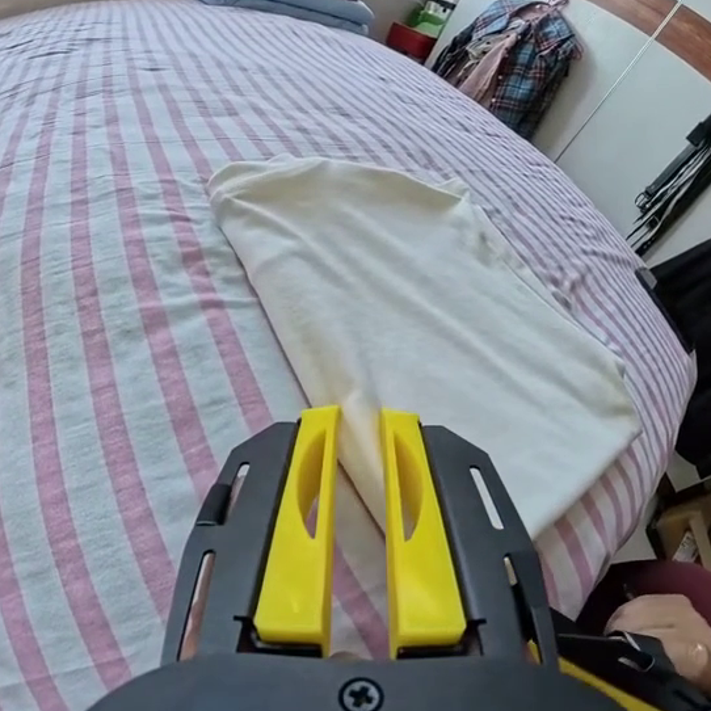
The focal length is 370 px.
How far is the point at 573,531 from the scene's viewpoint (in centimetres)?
26.6

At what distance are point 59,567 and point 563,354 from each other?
0.47 meters

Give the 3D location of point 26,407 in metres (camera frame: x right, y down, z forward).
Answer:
(-0.221, 0.026, 0.187)

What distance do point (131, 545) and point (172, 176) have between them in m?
0.37

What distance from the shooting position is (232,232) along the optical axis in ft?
1.07

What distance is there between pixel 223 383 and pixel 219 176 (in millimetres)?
221

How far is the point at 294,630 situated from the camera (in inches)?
2.17

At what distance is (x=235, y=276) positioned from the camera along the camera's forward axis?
1.023 ft

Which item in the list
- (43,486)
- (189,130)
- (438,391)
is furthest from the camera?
(189,130)

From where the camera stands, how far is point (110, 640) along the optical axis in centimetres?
12.9

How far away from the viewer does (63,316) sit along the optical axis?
0.757ft

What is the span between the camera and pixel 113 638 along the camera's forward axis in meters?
0.13

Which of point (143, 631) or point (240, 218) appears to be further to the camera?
point (240, 218)

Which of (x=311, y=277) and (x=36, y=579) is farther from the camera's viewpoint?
(x=311, y=277)

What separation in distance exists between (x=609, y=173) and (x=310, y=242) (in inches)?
79.88

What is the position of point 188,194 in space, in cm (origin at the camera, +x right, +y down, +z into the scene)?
(-17.3, -17.4, 35.1)

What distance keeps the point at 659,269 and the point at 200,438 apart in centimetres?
194.7

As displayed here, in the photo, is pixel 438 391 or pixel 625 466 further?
pixel 625 466

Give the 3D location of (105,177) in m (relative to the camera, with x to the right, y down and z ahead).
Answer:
(-0.267, -0.204, 0.327)

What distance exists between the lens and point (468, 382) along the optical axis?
310 mm

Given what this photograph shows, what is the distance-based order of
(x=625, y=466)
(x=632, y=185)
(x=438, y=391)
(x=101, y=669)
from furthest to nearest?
1. (x=632, y=185)
2. (x=625, y=466)
3. (x=438, y=391)
4. (x=101, y=669)

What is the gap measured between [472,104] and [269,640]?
5.142 feet

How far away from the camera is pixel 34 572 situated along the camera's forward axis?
0.13 metres
